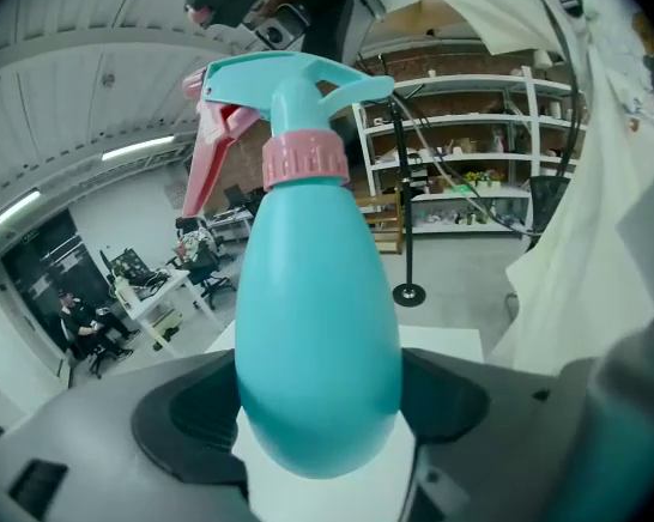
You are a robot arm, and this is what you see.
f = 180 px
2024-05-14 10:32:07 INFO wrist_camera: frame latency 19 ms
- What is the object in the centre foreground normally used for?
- It is used for spraying liquid such as water or cleaner in a fine mist.
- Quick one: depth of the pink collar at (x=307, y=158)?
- Its depth is about 0.2 ft.
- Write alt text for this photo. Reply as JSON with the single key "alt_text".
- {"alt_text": "A turquoise spray bottle with a pink collar and trigger in front of a gripper, in a white-ceilinged workspace with shelves and desks."}
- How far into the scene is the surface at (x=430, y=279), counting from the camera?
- Looks like 5.8 ft.
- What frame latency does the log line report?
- The log line reports a frame latency of 19 ms.
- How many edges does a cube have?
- A cube has 12 edges.
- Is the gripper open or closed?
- The gripper is open, with its jaws apart.
